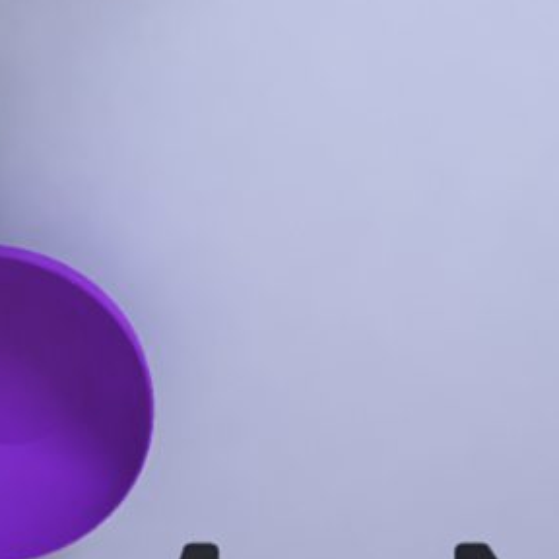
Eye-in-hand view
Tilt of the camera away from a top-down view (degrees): 19
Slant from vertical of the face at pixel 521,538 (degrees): 90
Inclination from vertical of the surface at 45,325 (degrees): 90
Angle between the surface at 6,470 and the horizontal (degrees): 42
